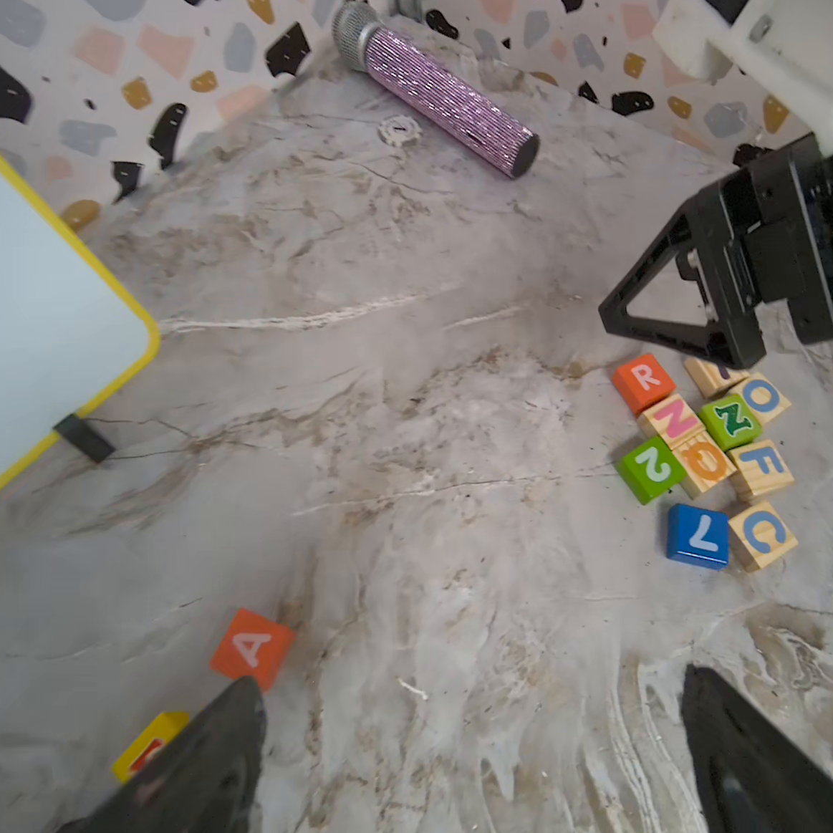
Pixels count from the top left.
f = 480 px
In which lateral direction, left or right, does the wood block located at (761, 475) sit relative to the gripper?
right
Given the gripper's current pointing direction, how far ahead of the fingertips is the plain-wood cube located at (709, 383) (mm)? Digits only.
243
How far must the arm move sideways so the gripper is aligned with the plain-wood cube located at (709, 383) (mm)? Digits only. Use signs: + is right.
158
Along the direction of approach, how far does the wood block located at (761, 475) lie ahead of the tips (mm)? Digits only.
189
